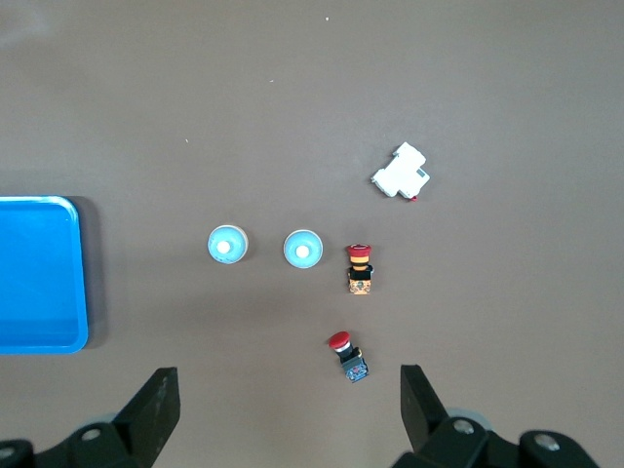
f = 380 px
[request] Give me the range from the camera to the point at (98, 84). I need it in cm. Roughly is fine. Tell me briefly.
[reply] Looking through the camera, the point at (98, 84) is about 60 centimetres away.
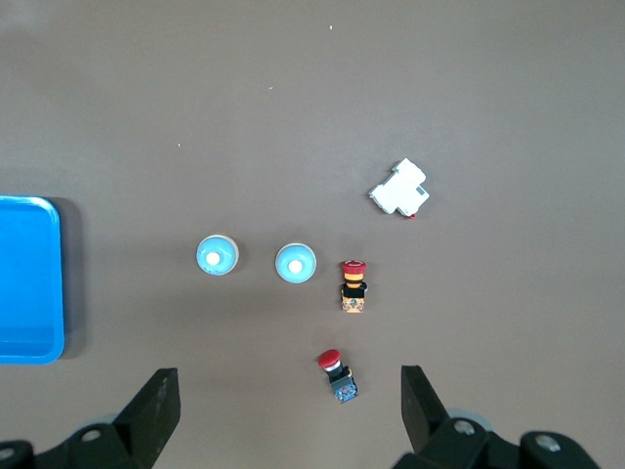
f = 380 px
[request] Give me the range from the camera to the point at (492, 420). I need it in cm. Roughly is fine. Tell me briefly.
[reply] Looking through the camera, the point at (492, 420) is about 64 centimetres away.
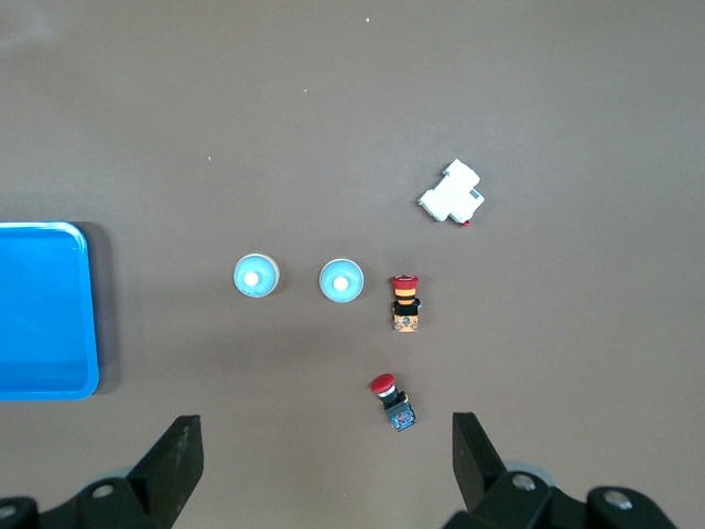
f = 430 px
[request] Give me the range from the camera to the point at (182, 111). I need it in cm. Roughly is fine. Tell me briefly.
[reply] Looking through the camera, the point at (182, 111) is about 60 centimetres away.
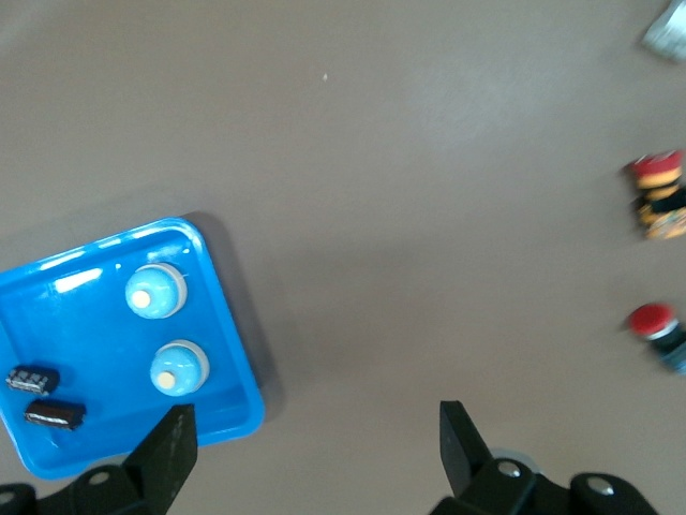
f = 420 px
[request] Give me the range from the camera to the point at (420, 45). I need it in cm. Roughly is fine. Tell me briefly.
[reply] Looking through the camera, the point at (420, 45) is about 41 centimetres away.
